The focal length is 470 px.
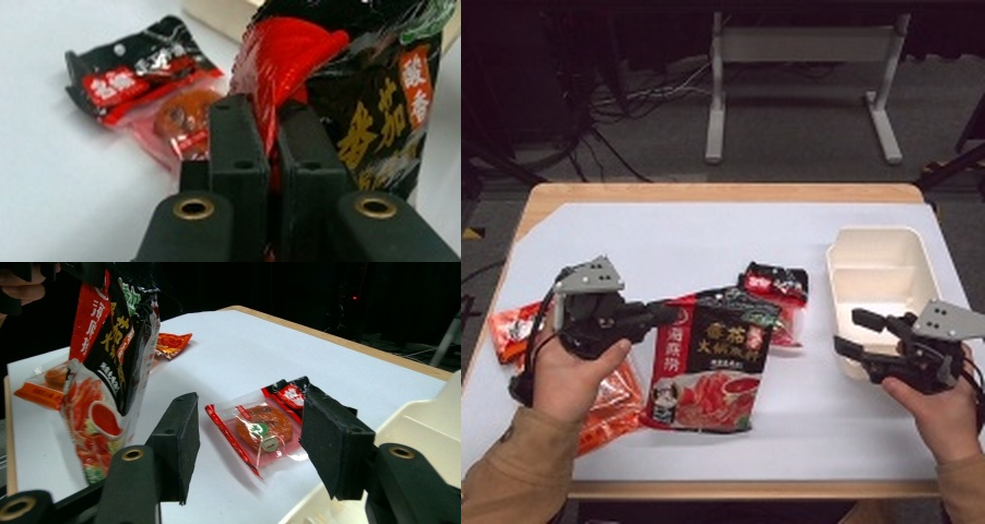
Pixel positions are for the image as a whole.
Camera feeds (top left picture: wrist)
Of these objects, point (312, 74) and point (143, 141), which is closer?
point (312, 74)

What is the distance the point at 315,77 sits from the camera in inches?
4.64

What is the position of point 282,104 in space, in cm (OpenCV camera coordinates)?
(1.2, -0.6, 10.7)

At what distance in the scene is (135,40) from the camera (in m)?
0.366

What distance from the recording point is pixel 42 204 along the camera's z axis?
273mm

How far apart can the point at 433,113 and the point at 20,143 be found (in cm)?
32.2

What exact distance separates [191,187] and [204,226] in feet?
0.072

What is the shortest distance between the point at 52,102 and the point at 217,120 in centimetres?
25.4

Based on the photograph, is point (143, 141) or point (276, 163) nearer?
point (276, 163)

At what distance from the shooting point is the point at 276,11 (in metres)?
0.127

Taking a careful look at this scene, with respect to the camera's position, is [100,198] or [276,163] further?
[100,198]

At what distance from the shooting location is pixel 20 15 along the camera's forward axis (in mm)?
385

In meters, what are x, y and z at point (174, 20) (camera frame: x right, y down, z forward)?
(-0.044, -0.086, 0.372)

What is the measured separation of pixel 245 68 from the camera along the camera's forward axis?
0.421ft

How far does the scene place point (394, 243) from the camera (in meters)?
0.066

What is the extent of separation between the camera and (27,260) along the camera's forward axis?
24.8cm

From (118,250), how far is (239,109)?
0.180 metres

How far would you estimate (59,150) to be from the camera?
0.302 m

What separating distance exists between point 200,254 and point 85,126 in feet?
0.891

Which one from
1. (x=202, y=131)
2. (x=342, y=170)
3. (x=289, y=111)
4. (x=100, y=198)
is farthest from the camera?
(x=202, y=131)

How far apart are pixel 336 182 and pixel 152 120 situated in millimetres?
246

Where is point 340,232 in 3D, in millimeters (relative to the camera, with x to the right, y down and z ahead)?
(17, 16, 73)

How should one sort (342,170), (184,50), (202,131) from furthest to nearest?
(184,50), (202,131), (342,170)
